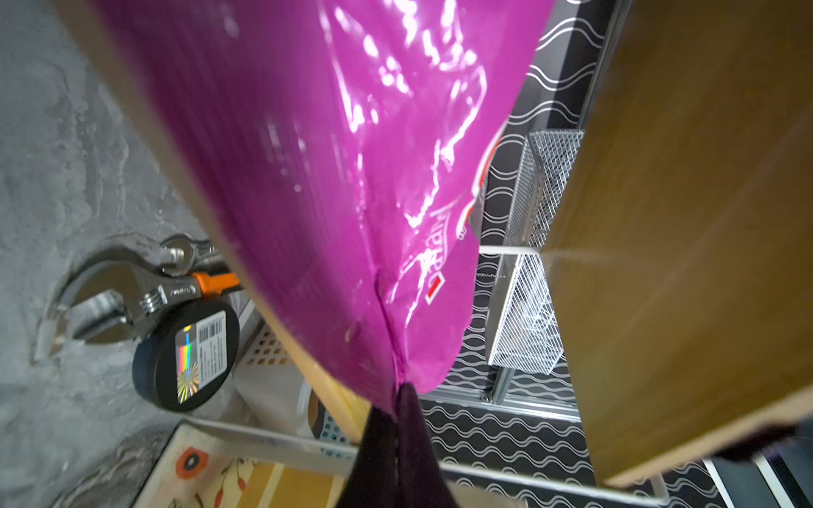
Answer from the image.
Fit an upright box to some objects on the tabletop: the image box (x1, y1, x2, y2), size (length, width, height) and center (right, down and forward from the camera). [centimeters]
1. black tape roll: [132, 298, 239, 412], [7.7, 7.2, 2.1], [-18.0, 7.4, 23.4] cm

